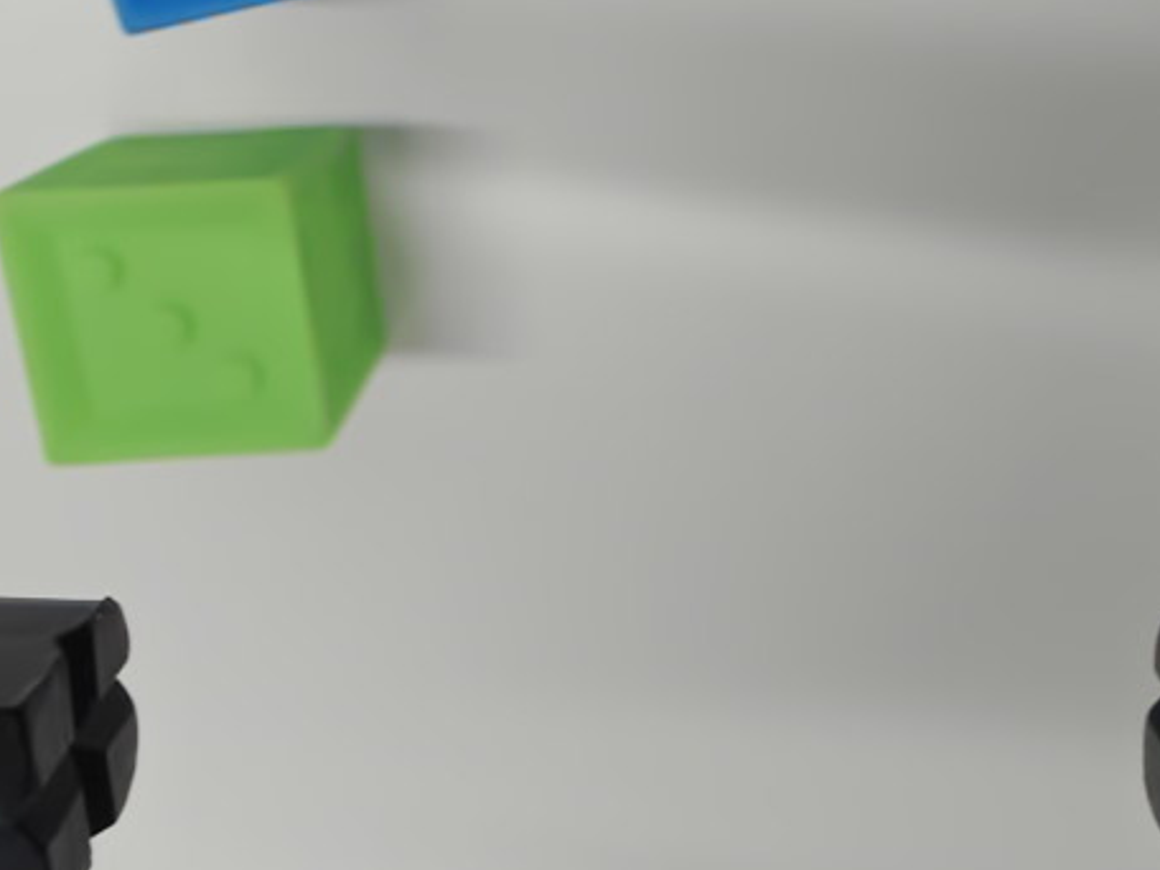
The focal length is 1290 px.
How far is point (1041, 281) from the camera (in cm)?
29.0
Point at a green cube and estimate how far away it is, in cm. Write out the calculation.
Pixel: (194, 273)
Edge pixels: (14, 306), (374, 283)
Size in the image = sqrt((374 - 14)**2 + (306 - 283)**2) = 361 px
True size ~ 7.0 cm
Distance = focal length * true size / size in the image = 1290 * 7.0 / 361 = 25.0 cm
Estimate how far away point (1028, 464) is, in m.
0.304
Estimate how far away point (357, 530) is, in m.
0.309
